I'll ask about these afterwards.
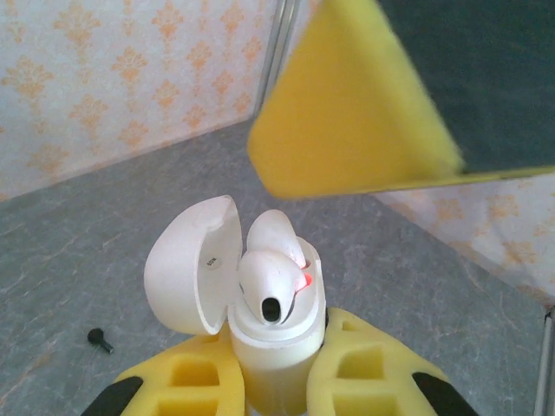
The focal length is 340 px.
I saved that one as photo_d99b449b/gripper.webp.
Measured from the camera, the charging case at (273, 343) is 7 cm away.
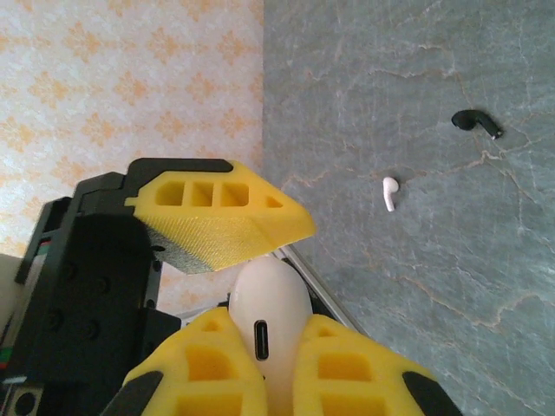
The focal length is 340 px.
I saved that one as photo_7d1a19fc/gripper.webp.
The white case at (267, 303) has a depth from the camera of 8 cm.
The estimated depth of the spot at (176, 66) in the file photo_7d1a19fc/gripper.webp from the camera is 61 cm.
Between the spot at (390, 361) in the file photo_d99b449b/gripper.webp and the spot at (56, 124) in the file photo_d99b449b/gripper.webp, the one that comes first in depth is the spot at (390, 361) in the file photo_d99b449b/gripper.webp.
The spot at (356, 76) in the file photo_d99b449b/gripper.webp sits 5 cm from the camera.
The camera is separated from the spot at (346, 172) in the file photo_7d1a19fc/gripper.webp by 39 cm.
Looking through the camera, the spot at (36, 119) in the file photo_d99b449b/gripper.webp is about 47 cm away.
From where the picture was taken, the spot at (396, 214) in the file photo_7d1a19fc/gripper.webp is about 32 cm away.
